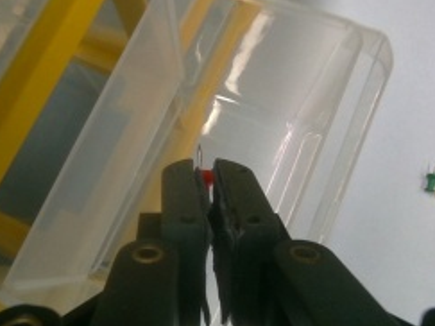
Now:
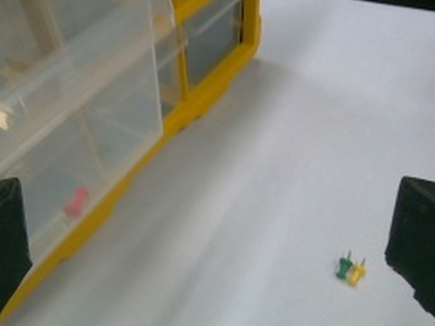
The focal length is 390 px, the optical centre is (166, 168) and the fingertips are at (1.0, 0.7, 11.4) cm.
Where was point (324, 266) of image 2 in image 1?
[412, 180]
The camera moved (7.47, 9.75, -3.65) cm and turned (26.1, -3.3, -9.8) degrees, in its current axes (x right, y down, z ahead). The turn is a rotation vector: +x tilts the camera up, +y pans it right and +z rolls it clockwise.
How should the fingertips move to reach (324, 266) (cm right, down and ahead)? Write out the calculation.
Match in image 1: (412, 180)
Lens distortion: small
Without the rotation = (412, 180) rotated by (-26.1, 3.3, 9.8) degrees = (465, 435)
Disparity in y = 435 - 266 = 169 px
Pixels from centre = 435 - 168 = 267 px
Depth = (focal length · move down - pixels from centre · move ahead) / disparity = (390 · 9.75 - 267 · (-3.65)) / 169 = (3802.5 - (-974.55)) / 169 = 4777.05 / 169 = 28.3 cm
Right of the camera ≈ 11.6 cm
Down from the camera ≈ 7.2 cm
From the fingertips = (right, down, depth) - fingertips = (11.6, 7.2, 28.3) - (1.0, 0.7, 11.4) = (10.6, 6.5, 16.9) cm
Between the fingers? no
